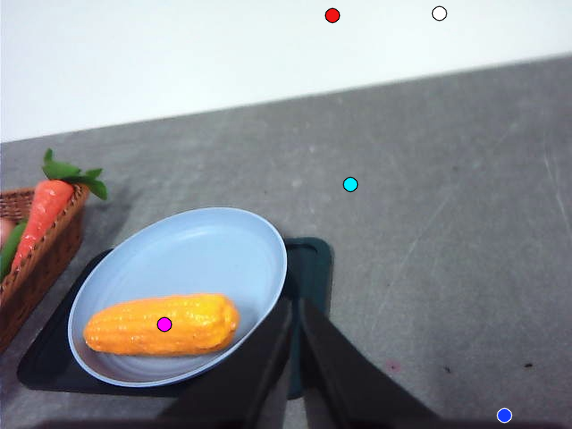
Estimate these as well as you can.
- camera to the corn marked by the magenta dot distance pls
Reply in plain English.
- 30.3 cm.
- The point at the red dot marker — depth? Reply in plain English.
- The point at the red dot marker sits about 63.4 cm away.
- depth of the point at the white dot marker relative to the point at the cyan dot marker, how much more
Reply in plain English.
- The gap is 13.9 cm.
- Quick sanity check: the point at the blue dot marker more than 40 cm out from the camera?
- nope
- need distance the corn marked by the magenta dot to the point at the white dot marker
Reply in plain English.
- Somewhere around 59.4 cm.
